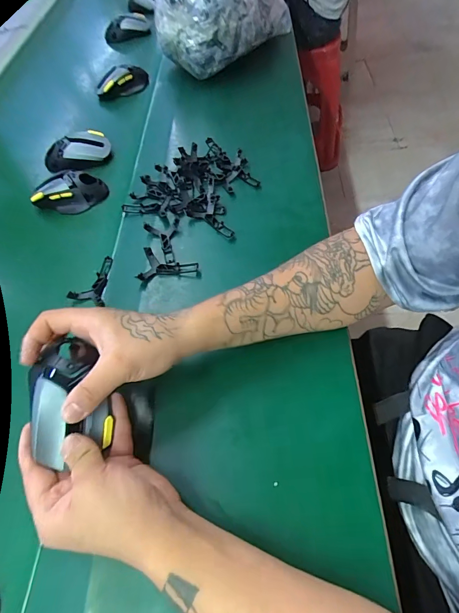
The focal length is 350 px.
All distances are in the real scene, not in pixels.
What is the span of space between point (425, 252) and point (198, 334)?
0.711 ft

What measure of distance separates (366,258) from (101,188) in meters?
0.412

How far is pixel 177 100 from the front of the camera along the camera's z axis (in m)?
0.720

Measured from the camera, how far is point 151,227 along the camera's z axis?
49.1 cm

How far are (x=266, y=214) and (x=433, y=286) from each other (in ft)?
0.808

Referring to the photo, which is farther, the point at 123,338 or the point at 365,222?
the point at 365,222

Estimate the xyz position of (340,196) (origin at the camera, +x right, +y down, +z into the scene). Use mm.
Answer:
(475, -467, 1508)

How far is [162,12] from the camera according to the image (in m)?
0.634

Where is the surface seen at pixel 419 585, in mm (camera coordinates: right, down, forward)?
(186, 273, 347)

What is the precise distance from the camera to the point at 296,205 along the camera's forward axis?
51.9 centimetres

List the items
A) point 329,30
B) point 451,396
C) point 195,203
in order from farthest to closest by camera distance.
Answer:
point 329,30, point 195,203, point 451,396

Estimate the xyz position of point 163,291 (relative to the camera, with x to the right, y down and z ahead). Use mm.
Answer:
(-83, -19, 444)

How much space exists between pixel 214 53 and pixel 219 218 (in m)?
0.367

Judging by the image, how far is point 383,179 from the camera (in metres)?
1.523

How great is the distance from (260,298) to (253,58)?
618 millimetres

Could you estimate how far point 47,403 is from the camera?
0.961 ft

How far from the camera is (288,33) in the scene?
2.613ft

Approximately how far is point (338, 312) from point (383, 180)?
138.8cm

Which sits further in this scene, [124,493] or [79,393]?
[79,393]

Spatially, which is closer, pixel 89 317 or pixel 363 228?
pixel 89 317

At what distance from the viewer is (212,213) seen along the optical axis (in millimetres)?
506

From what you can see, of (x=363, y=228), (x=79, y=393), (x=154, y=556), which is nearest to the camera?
(x=154, y=556)

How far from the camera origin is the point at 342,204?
150.1 centimetres
